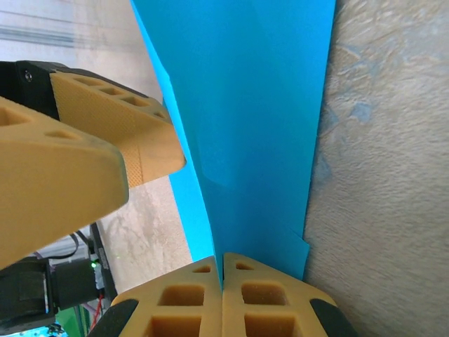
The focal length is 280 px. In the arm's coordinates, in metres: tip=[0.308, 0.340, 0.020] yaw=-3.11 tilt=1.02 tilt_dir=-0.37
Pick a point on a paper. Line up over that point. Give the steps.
Paper: pixel (245, 105)
Where the gripper would land: (247, 259)
Error right in the image ≈ 0.013 m
Error up in the image ≈ 0.053 m
Image right, in the arm's axes = (cos(yaw), sin(yaw)) = (cos(-3.11), sin(-3.11)) = (-1.000, -0.032)
Image up, in the arm's axes = (-sin(yaw), cos(yaw)) = (0.032, -1.000)
Move = error right · image right + error up · image up = 0.013 · (-1.000, -0.032) + 0.053 · (0.032, -1.000) = (-0.011, -0.053) m
New position = tip + move = (0.308, 0.340) + (-0.011, -0.053) = (0.297, 0.287) m
Distance to move = √((-0.011)² + (-0.053)²) = 0.054 m
Lined up before the move (within 0.02 m)? 0.054 ≥ 0.02, so no
